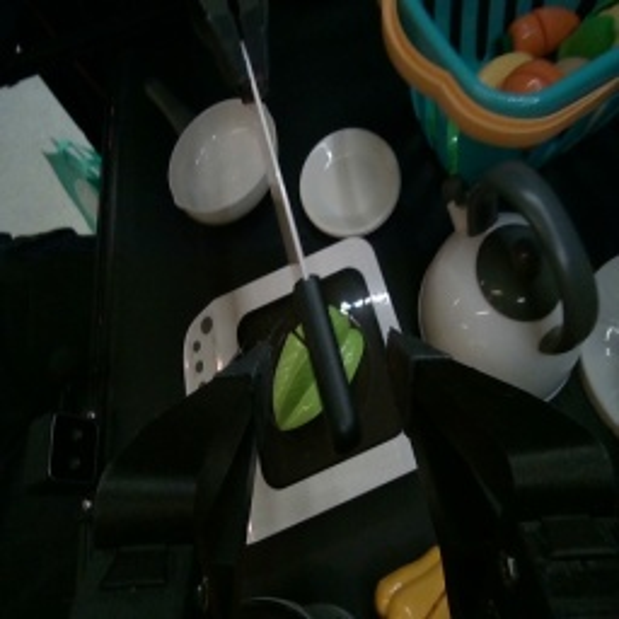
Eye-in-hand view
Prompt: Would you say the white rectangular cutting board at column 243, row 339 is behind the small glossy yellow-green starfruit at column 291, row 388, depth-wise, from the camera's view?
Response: yes

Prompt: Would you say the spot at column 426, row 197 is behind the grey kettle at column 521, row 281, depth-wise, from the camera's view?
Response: yes

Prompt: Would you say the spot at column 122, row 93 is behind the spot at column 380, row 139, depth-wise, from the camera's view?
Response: yes

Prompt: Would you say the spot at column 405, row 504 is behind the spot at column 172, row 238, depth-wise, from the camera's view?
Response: no

